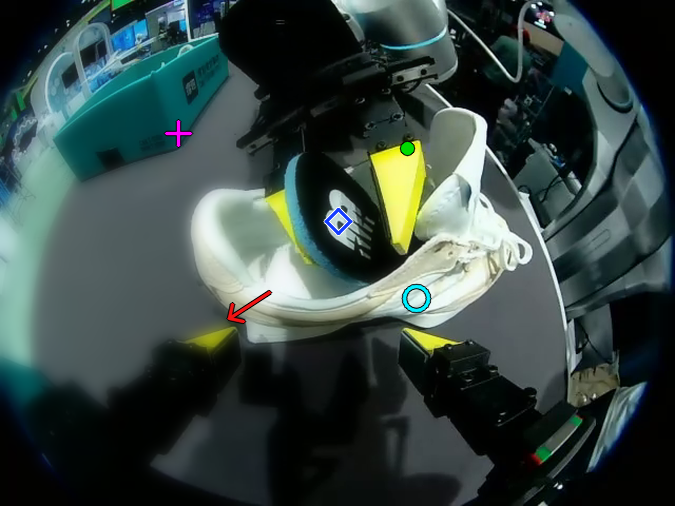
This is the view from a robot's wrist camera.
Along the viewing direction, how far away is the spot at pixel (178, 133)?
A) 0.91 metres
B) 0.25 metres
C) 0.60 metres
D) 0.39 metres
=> B
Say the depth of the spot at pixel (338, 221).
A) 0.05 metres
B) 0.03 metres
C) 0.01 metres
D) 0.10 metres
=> D
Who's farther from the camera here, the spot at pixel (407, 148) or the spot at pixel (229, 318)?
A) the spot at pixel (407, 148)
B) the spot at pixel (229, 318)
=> B
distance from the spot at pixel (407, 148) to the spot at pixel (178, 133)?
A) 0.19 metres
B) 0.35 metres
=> B
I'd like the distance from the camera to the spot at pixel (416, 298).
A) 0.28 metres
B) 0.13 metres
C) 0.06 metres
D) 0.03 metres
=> B
